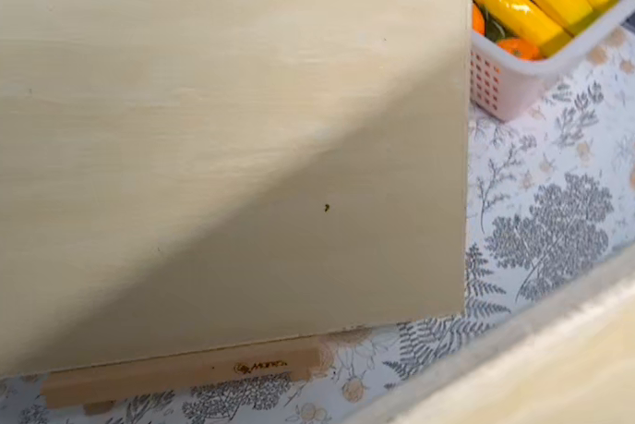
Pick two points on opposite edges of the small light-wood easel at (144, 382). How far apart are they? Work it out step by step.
Physical span ≈ 19.7 cm
Edge pixels: (44, 397), (328, 356)
Apparent span = √((328 - 44)² + (397 - 356)²) = 287 px
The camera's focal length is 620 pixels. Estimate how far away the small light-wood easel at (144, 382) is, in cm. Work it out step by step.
Distance from the camera = focal length × physical span / apparent span = 620 × 19.7 / 287 = 42.6 cm
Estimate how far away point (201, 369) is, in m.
0.443
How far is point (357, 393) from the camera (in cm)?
50.0
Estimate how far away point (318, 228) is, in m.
0.419
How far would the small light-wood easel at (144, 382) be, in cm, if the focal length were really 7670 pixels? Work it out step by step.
Distance from the camera = focal length × physical span / apparent span = 7670 × 19.7 / 287 = 526.5 cm
